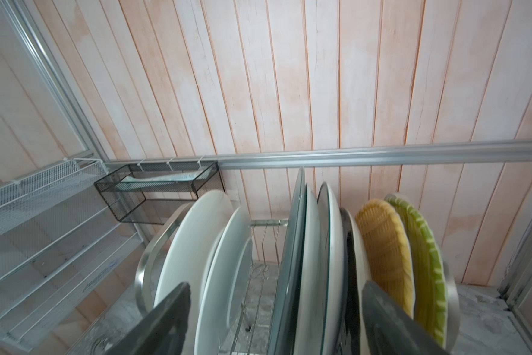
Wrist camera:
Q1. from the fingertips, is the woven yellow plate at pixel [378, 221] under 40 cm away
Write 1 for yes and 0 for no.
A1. 1

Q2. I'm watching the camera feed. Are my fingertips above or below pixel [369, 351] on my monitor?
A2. above

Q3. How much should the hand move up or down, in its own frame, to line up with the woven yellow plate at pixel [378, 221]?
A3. 5.2 cm down

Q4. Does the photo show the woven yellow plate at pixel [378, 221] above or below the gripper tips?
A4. above

